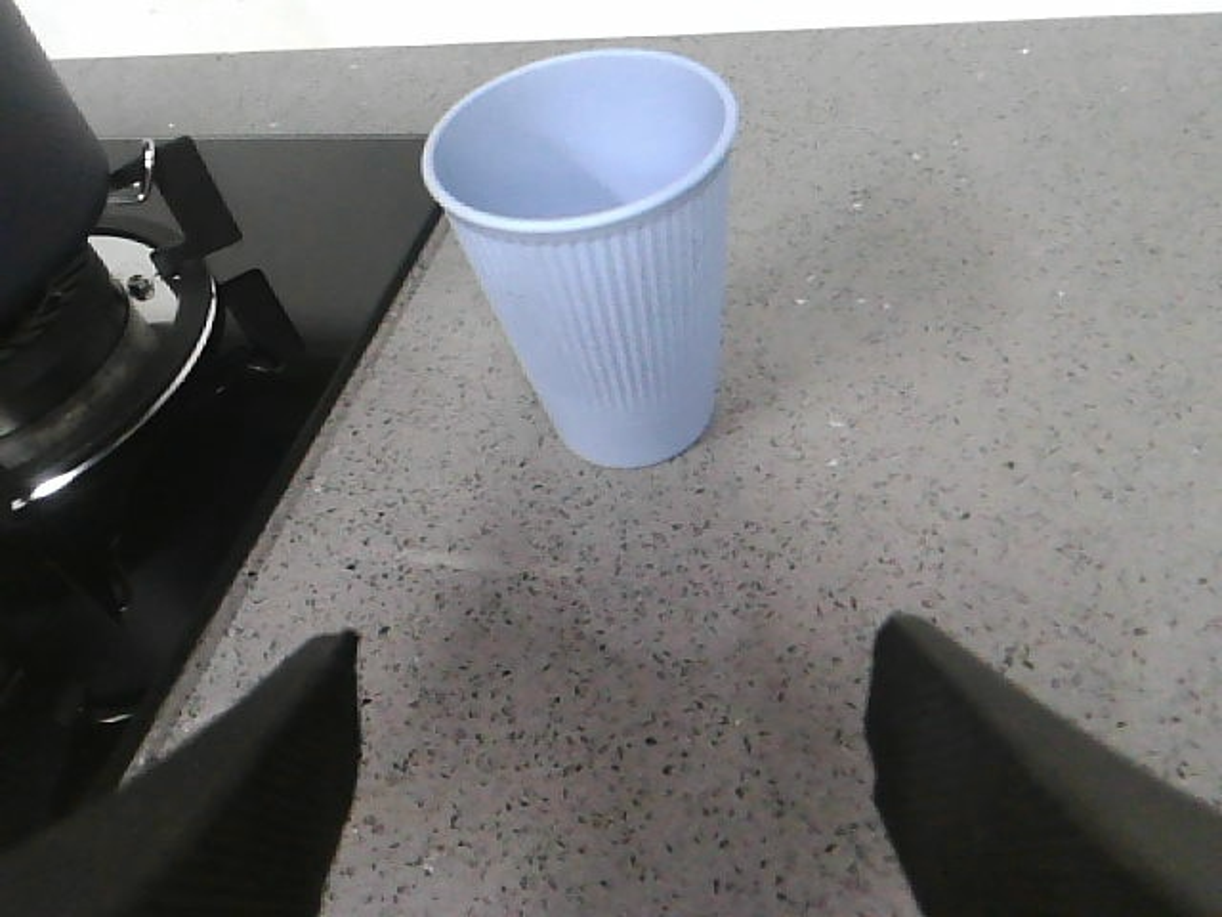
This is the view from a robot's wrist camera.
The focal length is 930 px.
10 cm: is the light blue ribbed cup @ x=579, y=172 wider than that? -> no
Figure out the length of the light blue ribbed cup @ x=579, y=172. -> approx. 11.4 cm
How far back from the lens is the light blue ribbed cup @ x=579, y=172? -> approx. 27.8 cm
